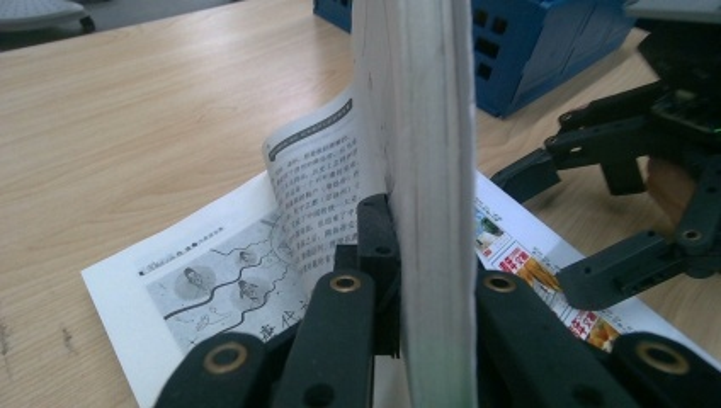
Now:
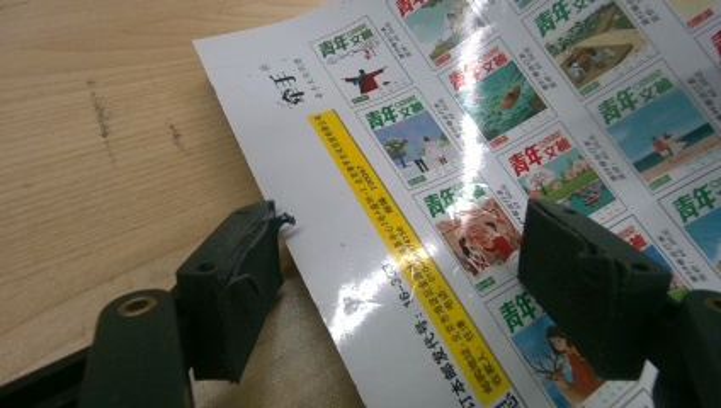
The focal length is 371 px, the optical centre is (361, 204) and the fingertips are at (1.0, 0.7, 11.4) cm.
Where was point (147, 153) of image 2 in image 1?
[40, 361]
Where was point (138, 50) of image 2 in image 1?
[40, 263]
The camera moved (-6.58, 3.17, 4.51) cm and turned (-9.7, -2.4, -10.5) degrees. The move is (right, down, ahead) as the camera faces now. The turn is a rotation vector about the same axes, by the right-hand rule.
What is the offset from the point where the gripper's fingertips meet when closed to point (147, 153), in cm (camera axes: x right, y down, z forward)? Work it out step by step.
Same point in image 1: (40, 361)
Lens distortion: small
Without the rotation = (40, 361) rotated by (9.7, 2.4, 10.5) degrees = (63, 234)
Parallax in x = 63 − 147 = -84 px
Pixels from centre = 63 − 361 = -298 px
Depth = (focal length × move right − pixels from centre × move ahead) ÷ parallax = (371 × (-6.58) − (-298) × 4.51) ÷ (-84) = (-2441.18 − (-1343.98)) ÷ (-84) = -1097.2 ÷ (-84) = 13.1 cm
Right of the camera = (x − centre x) × depth ÷ focal length = (147 − 361) × 13.1 ÷ 371 = -7.6 cm
Down from the camera = (y − centre y) × depth ÷ focal length = (153 − 204) × 13.1 ÷ 371 = -1.8 cm
From the fingertips = (right, down, depth) − fingertips = (-7.6, -1.8, 13.1) − (1.0, 0.7, 11.4) = (-8.6, -2.5, 1.7) cm
Between the fingers? no
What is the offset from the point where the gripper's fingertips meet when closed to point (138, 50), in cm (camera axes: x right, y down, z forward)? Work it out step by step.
Same point in image 1: (40, 263)
Lens distortion: small
Without the rotation = (40, 263) rotated by (9.7, 2.4, 10.5) degrees = (66, 143)
Parallax in y = 143 − 50 = 93 px
Pixels from centre = 143 − 204 = -61 px
Depth = (focal length × move down − pixels from centre × move ahead) ÷ parallax = (371 × 3.17 − (-61) × 4.51) ÷ 93 = (1176.07 − (-275.11)) ÷ 93 = 1451.18 ÷ 93 = 15.6 cm
Right of the camera ≈ -9.5 cm
Down from the camera ≈ -6.6 cm
From the fingertips = (right, down, depth) − fingertips = (-9.5, -6.6, 15.6) − (1.0, 0.7, 11.4) = (-10.5, -7.3, 4.2) cm
Between the fingers? no
